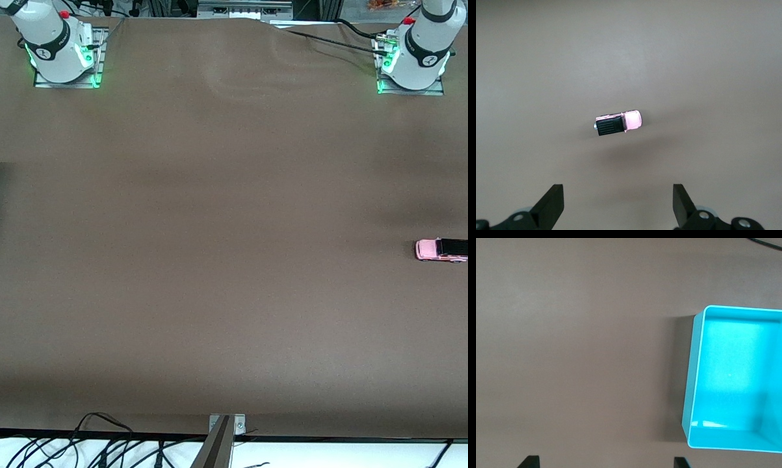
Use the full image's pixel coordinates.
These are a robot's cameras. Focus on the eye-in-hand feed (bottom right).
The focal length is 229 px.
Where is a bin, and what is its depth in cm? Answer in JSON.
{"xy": [690, 389], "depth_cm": 53.9}
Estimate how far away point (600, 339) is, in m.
0.586
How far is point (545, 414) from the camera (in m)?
0.625
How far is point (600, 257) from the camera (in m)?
0.548
